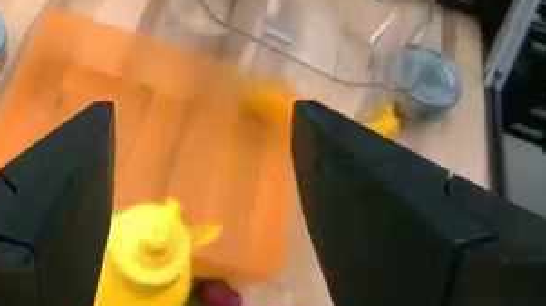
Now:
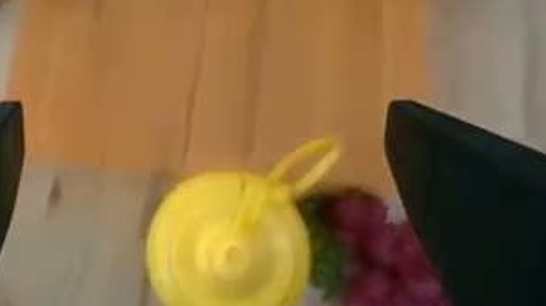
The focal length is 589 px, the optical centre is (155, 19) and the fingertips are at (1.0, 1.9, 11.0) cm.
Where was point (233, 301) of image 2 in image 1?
[147, 269]
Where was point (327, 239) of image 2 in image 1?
out of view
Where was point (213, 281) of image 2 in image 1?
[138, 253]
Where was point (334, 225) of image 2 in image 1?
[203, 302]
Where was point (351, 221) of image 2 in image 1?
[215, 300]
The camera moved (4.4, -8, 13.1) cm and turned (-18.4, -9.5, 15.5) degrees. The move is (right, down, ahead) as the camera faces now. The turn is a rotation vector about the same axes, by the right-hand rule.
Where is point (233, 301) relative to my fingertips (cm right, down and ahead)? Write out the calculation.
In image 1: (147, 269)
Lens distortion: small
Corrected for the turn = (147, 269) rotated by (18.4, 9.5, -15.5) degrees = (281, 51)
Shift in y = 51 − 301 = -250 px
Pixels from centre = 51 − 19 = 32 px
Depth = (focal length × move down − pixels from centre × move ahead) ÷ shift = (589 × (-8) − 32 × 13.1) ÷ (-250) = (-4712 − 419.2) ÷ (-250) = -5131.2 ÷ (-250) = 20.5 cm
Right of the camera = (x − centre x) × depth ÷ focal length = (233 − 155) × 20.5 ÷ 589 = 2.7 cm
Down from the camera = (y − centre y) × depth ÷ focal length = (301 − 19) × 20.5 ÷ 589 = 9.8 cm
Offset = (right, down, depth) − fingertips = (2.7, 9.8, 20.5) − (1.0, 1.9, 11.0) = (1.7, 7.9, 9.5) cm
Between the fingers? no
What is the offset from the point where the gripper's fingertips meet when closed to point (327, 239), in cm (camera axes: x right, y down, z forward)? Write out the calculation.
In image 1: out of view, so can't triangulate
Estimated depth ≈ 33.6 cm
Right of the camera ≈ 9.9 cm
Down from the camera ≈ 12.7 cm
Offset = (right, down, depth) − fingertips = (9.9, 12.7, 33.6) − (1.0, 1.9, 11.0) = (8.9, 10.8, 22.6) cm
Between the fingers? no
